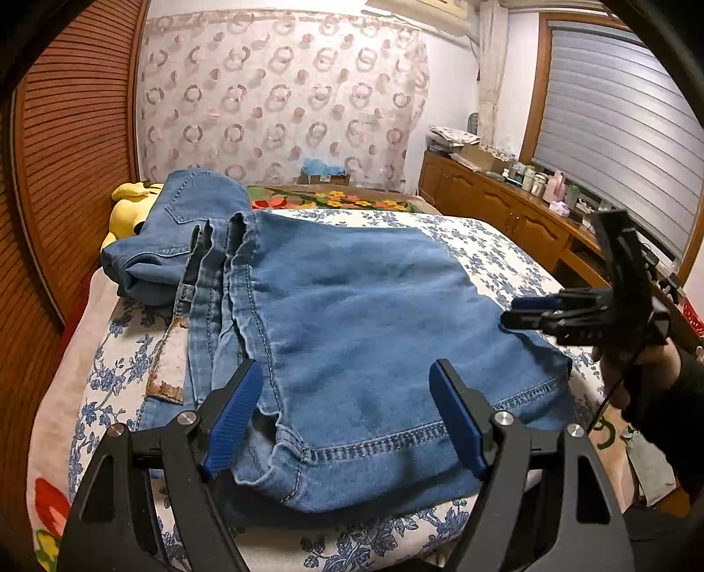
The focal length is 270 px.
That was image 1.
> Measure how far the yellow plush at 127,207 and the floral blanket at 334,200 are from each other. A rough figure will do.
0.9 m
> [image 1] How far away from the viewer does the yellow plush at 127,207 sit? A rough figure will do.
That's 0.6 m.
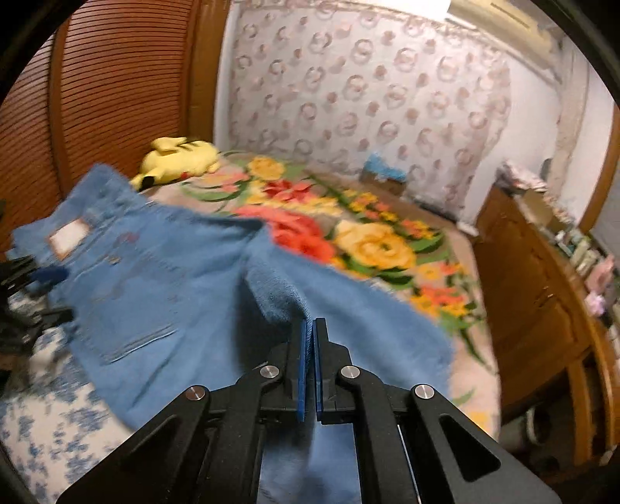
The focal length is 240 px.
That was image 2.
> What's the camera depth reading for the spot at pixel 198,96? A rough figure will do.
1.0 m from the camera.
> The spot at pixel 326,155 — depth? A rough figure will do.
Roughly 1.8 m.
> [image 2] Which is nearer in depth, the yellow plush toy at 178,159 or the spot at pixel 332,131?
Closer: the yellow plush toy at 178,159
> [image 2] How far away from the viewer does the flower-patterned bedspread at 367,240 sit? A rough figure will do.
The flower-patterned bedspread at 367,240 sits about 0.9 m away.
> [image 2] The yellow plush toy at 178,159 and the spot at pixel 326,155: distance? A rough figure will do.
1.2 m
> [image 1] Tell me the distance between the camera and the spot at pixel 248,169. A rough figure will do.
It's roughly 1.7 m from the lens.
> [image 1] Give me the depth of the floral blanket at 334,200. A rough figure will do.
Roughly 1.2 m from the viewpoint.
